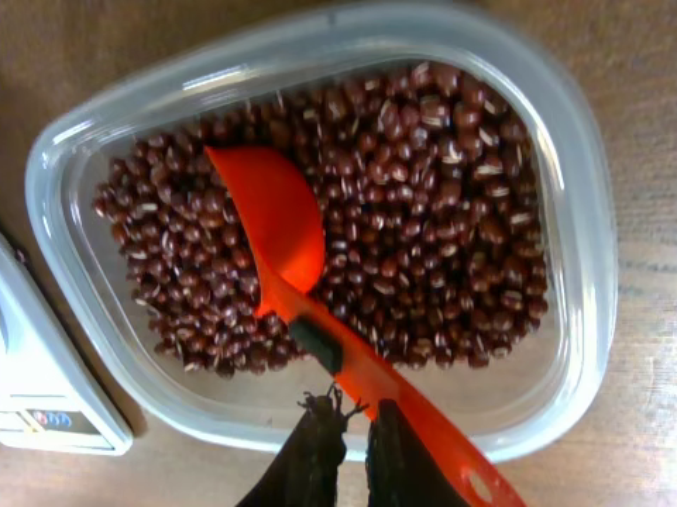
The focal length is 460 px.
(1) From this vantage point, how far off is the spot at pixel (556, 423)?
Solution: About 0.107 metres.
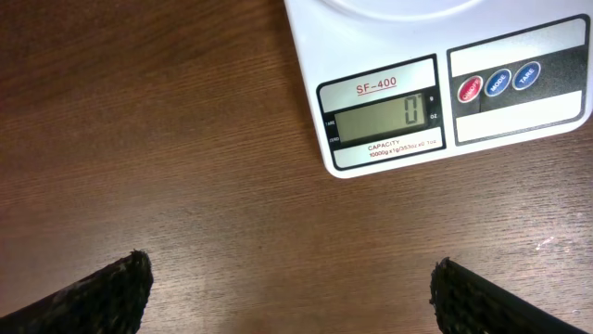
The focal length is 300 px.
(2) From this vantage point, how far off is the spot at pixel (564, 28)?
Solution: About 0.154 metres.
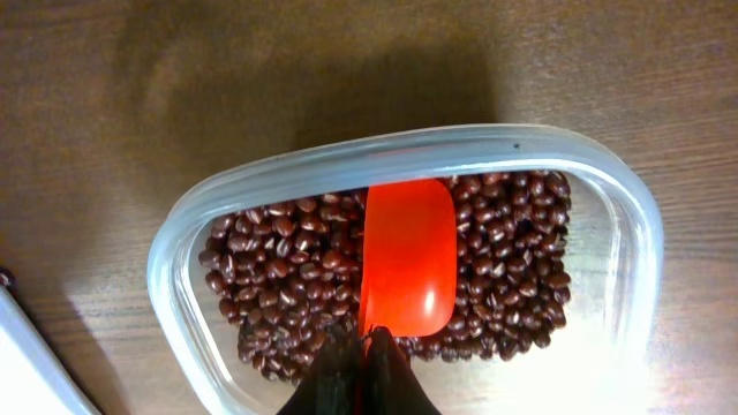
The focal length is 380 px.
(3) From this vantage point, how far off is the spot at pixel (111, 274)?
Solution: About 0.211 metres.
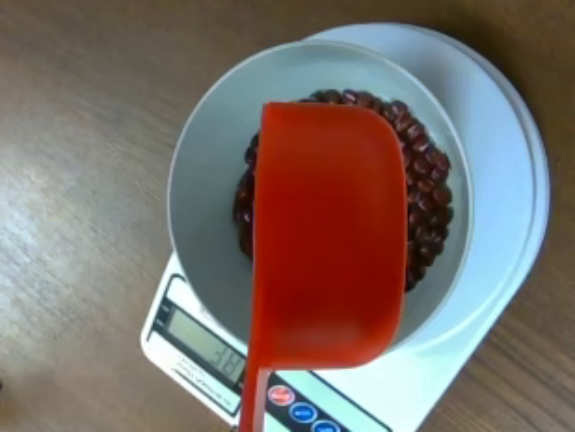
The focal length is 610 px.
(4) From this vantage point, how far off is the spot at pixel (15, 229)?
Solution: About 0.401 metres.
